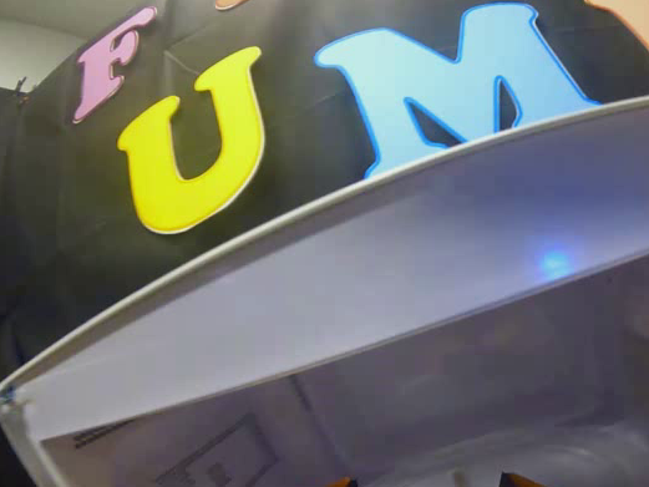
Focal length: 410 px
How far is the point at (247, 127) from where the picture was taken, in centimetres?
58.8 cm
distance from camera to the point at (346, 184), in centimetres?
51.2 cm
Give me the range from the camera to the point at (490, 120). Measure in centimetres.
46.0 cm
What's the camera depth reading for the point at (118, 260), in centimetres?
64.1 cm
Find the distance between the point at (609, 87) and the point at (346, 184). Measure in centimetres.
38.7 cm
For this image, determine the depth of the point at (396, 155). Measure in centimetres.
49.3 cm
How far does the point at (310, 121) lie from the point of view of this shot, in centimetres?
54.8 cm
